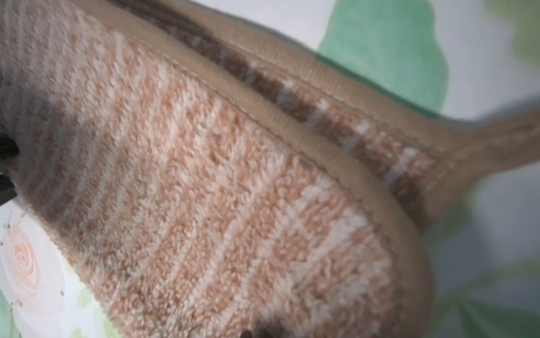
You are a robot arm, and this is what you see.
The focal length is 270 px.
[request] Taking 50 millimeters as the threshold, is the point at <152, 91> beyond it from the camera? Answer yes or no.
[reply] yes
[request] Taking 400 millimeters as the threshold, is the point at <15, 203> beyond it from the camera? Answer yes or no.
[reply] no
[request] Taking 100 millimeters as the threshold, is the point at <440, 253> beyond it from the camera? Answer yes or no.
[reply] no
[request] Taking 40 millimeters as the threshold, is the point at <369, 142> beyond it from the camera? Answer yes or no.
[reply] yes
[request] Taking 200 millimeters as the threshold, is the point at <407, 153> beyond it from the camera? Answer yes or no.
[reply] no
